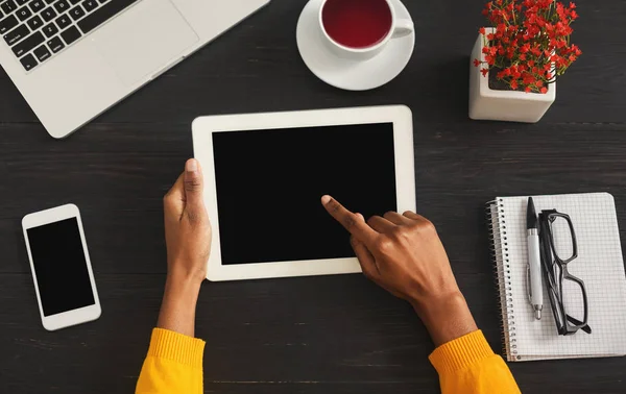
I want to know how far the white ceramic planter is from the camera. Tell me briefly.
Maybe 96.6 cm.
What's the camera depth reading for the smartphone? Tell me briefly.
Approximately 101.8 cm.
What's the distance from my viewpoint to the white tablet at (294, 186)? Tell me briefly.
99.9 cm from the camera.
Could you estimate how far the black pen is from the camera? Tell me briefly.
98.5 cm or so.
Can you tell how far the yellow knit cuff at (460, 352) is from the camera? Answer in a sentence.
I'd estimate 96.2 cm.
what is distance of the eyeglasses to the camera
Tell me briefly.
Estimated at 99.0 cm.
